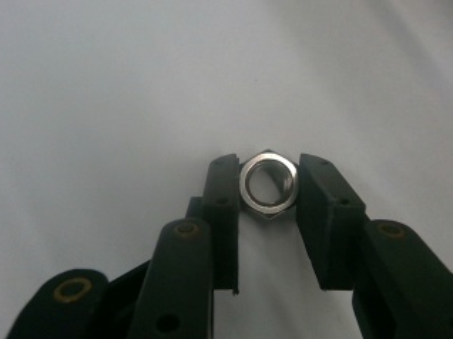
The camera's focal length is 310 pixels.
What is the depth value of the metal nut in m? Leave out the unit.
0.093
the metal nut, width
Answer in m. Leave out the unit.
0.018
